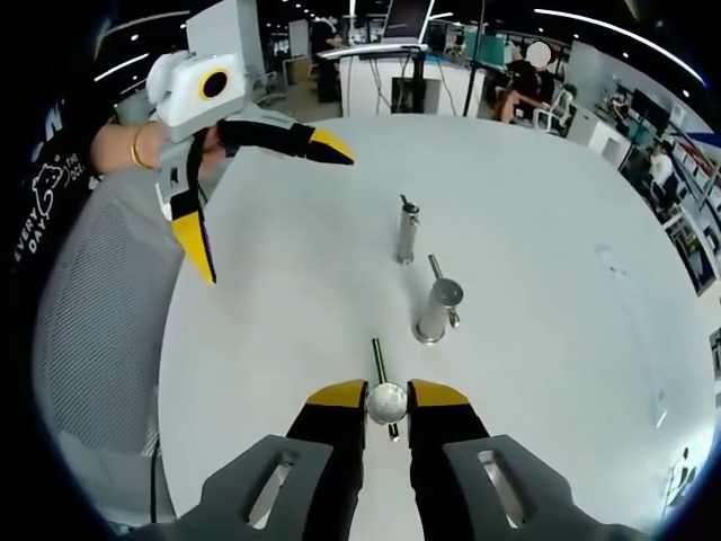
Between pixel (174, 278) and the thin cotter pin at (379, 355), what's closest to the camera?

The closer one is the thin cotter pin at (379, 355).

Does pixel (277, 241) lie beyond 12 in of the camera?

No.

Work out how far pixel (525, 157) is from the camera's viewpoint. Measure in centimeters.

It's roughly 37.2 cm from the lens.

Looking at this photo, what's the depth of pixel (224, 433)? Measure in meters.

0.133 m from the camera.

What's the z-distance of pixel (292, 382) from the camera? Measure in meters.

Looks like 0.164 m.

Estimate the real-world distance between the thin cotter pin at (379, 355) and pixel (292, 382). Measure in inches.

Around 2.8 in, point to point.

